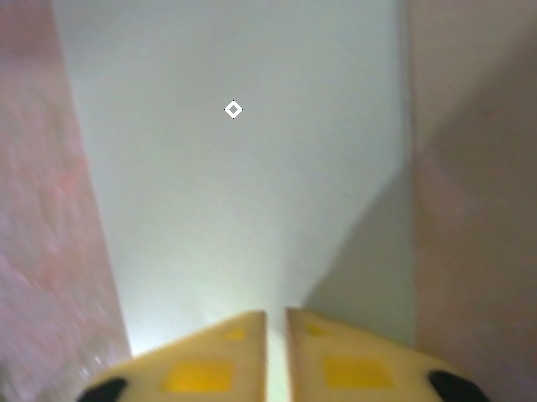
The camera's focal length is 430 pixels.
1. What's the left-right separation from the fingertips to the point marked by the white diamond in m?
left 0.009
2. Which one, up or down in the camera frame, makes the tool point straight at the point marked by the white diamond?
up
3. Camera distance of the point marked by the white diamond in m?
0.087
